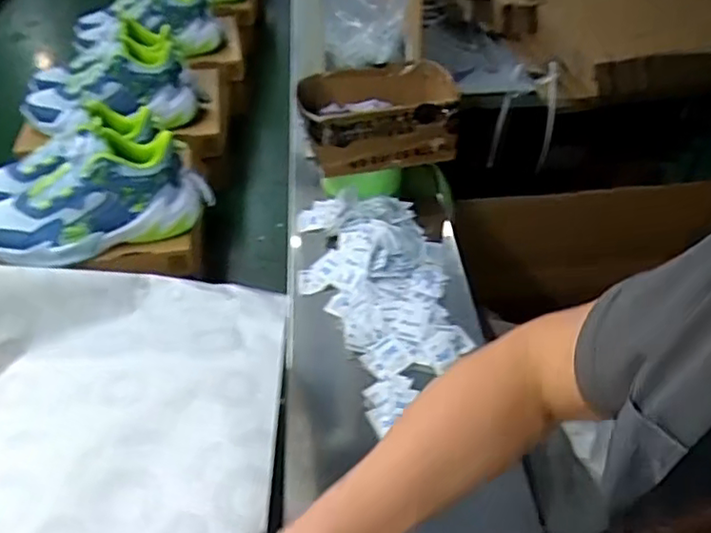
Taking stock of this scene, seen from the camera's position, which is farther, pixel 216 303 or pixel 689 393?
pixel 216 303

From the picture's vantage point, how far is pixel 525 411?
0.366 m

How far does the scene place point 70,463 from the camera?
0.477 meters

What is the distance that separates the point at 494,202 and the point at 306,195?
16.05 inches

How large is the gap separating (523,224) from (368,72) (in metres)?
0.440

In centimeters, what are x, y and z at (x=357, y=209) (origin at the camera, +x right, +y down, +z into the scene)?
(0.3, -8.4, 93.3)

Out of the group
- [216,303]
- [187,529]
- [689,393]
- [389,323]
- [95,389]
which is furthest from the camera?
[389,323]

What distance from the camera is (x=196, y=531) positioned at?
44.6 centimetres

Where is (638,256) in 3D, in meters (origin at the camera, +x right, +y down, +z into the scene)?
(0.662, -0.024, 1.454)

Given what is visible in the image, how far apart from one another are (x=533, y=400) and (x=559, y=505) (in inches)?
23.84

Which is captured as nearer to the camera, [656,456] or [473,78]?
[656,456]

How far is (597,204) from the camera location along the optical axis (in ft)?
4.219

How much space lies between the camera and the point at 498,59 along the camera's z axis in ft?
4.922

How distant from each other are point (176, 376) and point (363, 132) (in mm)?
524

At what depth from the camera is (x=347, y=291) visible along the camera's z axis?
816mm

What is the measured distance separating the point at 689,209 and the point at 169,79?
3.667ft

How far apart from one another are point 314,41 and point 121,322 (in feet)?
2.253

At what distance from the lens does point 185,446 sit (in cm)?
47.8

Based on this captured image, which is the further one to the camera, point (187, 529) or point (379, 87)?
point (379, 87)

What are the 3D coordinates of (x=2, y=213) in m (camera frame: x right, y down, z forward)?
(-0.409, -0.061, 0.737)

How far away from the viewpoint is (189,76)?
1.056 metres

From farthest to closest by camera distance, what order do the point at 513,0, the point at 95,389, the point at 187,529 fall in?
the point at 513,0
the point at 95,389
the point at 187,529

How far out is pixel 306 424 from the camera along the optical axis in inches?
32.11
